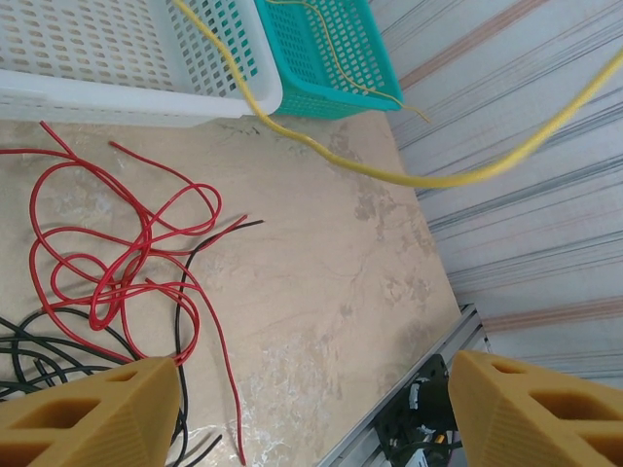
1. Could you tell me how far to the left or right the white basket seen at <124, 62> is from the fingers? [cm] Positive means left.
18.0
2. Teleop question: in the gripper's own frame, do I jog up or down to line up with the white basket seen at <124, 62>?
up
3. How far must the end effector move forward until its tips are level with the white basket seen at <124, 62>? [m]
0.326
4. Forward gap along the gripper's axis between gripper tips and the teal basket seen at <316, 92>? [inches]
14.0
